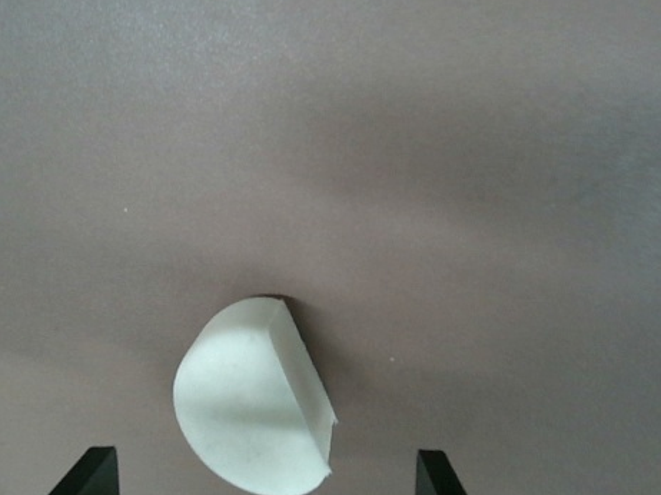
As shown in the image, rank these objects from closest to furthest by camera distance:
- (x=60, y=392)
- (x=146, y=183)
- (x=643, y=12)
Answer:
(x=643, y=12), (x=146, y=183), (x=60, y=392)

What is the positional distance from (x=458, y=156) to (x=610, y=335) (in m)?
0.082

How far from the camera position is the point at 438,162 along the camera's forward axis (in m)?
0.182

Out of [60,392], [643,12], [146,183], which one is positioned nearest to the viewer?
[643,12]

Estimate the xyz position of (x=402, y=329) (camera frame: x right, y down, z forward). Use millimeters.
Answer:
(26, 30, 199)

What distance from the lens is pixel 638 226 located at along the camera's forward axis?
7.23 inches

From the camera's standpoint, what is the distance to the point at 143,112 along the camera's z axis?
184 millimetres

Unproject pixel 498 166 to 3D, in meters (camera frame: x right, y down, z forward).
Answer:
(0.053, -0.026, 0.182)

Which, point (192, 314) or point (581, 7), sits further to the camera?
point (192, 314)

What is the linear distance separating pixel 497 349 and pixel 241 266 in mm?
96

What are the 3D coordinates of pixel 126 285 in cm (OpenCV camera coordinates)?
(-7.6, 1.4, 20.1)

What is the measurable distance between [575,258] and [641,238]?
2.1 centimetres

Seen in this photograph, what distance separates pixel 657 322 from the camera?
19.2cm

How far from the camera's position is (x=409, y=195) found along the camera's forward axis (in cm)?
18.6

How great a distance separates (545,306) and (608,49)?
0.082 m

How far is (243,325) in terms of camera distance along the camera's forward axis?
6.89 inches

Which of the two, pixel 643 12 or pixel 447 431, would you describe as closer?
pixel 643 12

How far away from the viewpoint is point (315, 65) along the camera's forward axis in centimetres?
17.7

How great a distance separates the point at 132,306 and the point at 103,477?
0.257ft

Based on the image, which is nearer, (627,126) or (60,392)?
(627,126)

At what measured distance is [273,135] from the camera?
18.4 centimetres

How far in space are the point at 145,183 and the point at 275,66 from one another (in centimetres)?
6.0

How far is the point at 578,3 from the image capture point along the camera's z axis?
16.8 cm
